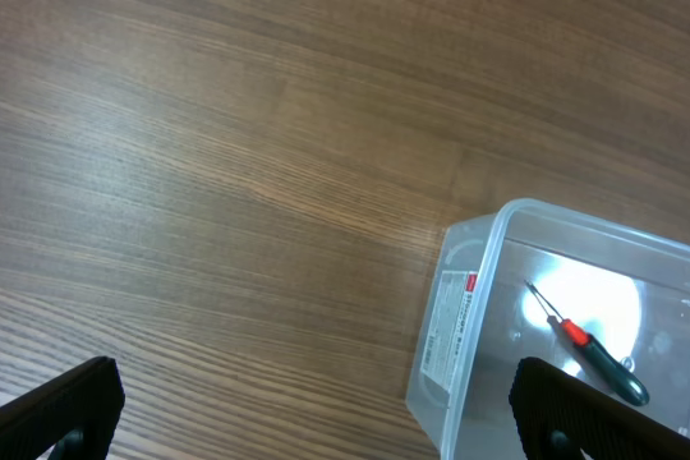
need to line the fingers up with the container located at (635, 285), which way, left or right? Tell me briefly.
Going by the photo, right.
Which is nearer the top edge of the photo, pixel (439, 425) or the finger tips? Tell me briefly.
The finger tips are nearer the top of the photo than pixel (439, 425).
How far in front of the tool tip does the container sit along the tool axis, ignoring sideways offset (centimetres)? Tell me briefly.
Something like 25.0 cm.
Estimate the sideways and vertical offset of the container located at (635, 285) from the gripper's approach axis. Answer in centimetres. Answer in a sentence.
It's 29.3 cm to the right and 14.0 cm down in the gripper's frame.
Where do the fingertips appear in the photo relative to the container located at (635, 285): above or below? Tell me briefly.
The fingertips appear below the container located at (635, 285) in the photo.
